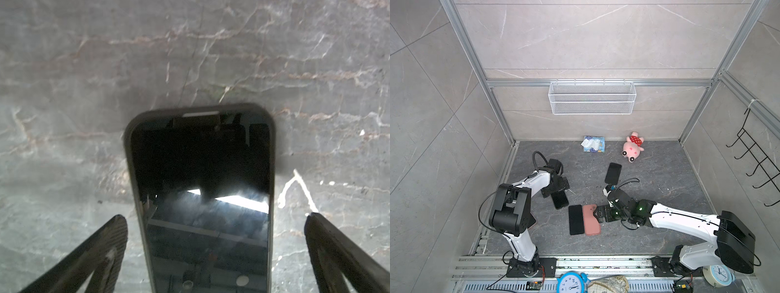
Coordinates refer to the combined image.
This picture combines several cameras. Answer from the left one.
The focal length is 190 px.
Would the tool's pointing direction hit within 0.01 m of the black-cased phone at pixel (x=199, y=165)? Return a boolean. False
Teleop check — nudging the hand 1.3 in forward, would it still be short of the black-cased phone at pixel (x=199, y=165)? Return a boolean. False
